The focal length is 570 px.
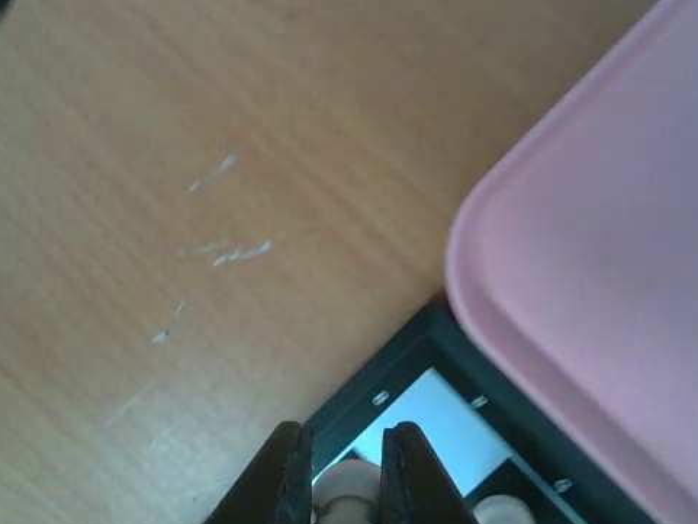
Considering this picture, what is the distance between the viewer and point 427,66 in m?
0.181

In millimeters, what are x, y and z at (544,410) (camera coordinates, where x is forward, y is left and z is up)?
(160, -55, -42)

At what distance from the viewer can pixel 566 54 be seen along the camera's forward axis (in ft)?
0.571

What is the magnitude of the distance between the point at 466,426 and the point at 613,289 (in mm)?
60

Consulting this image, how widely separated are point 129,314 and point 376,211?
9.3 cm

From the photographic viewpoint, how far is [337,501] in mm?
94

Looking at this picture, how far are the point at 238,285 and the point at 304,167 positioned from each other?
0.148 feet

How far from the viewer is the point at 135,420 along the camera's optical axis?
198mm

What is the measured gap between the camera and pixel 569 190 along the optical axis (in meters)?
0.171

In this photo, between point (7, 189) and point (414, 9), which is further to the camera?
point (7, 189)

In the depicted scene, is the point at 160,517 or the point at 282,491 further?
the point at 160,517

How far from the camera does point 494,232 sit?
0.574 ft

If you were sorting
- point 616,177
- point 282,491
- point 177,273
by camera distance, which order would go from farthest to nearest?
point 177,273 > point 616,177 > point 282,491

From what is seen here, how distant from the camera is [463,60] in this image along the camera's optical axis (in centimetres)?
17.9

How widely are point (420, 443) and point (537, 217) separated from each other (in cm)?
11.0

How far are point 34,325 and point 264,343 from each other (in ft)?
0.288

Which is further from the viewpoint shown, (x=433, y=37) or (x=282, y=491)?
(x=433, y=37)

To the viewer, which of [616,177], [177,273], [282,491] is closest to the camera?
[282,491]

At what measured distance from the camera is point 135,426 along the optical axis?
0.198m

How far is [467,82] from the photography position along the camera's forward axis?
17.9 centimetres

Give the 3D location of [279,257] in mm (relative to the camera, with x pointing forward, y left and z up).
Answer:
(189, 23, 2)

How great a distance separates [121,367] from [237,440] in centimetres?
4.9

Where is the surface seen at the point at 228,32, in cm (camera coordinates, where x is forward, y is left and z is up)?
(19.3, 4.1, 7.9)
